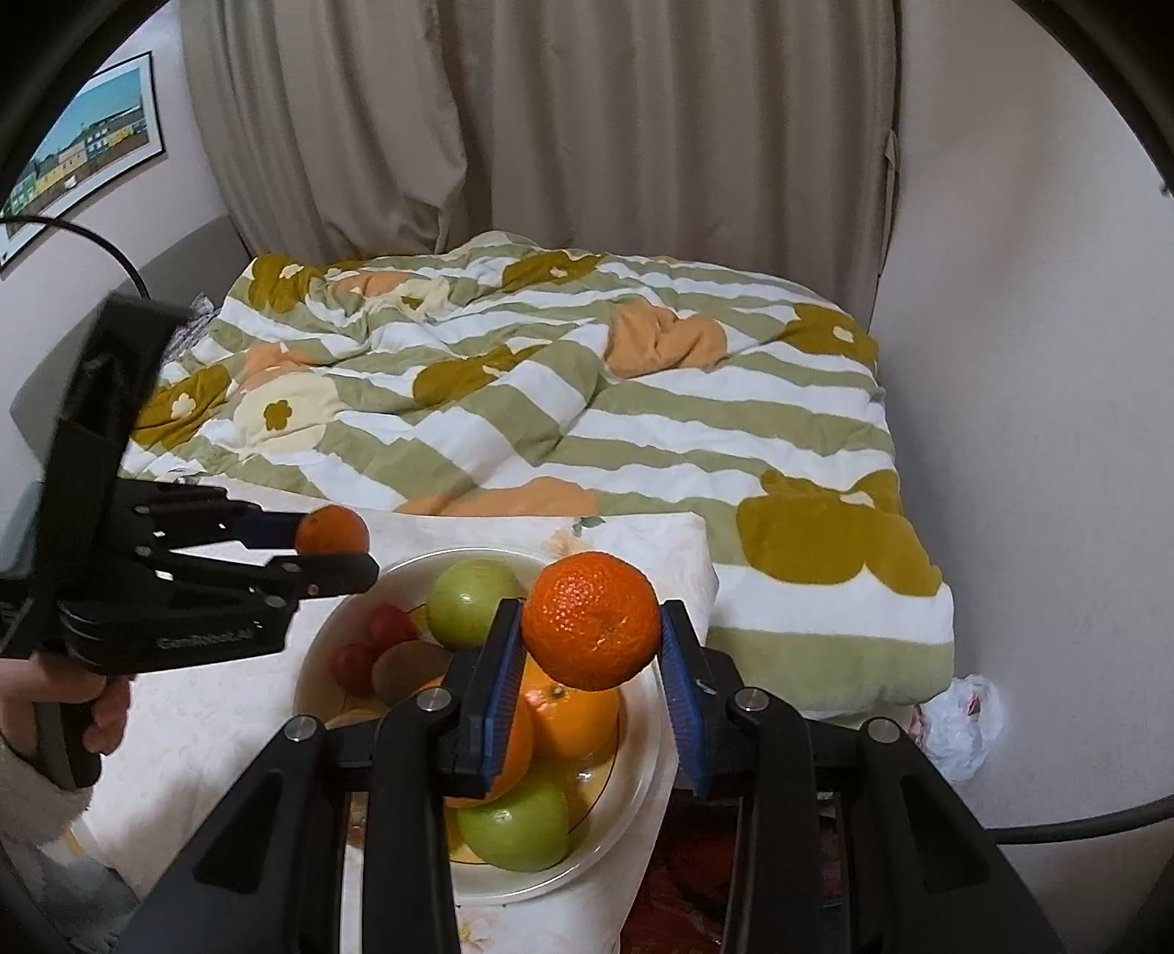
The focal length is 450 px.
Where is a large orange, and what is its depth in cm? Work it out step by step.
Location: (593, 610)
Endpoints: (531, 592), (654, 653)
Size in pixels = sqrt((654 - 531)^2 + (653 - 592)^2) = 137 px
Real size: about 3.3 cm
Distance from the camera = focal length * real size / size in pixels = 450 * 3.3 / 137 = 10.8 cm
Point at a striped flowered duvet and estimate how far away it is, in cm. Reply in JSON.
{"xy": [438, 415], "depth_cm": 58.9}
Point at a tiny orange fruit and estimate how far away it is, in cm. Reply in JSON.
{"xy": [332, 528], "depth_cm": 17.6}
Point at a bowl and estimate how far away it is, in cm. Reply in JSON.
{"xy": [613, 787], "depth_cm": 18.5}
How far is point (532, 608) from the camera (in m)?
0.106
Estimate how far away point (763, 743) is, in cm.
6.3
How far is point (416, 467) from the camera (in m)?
0.520
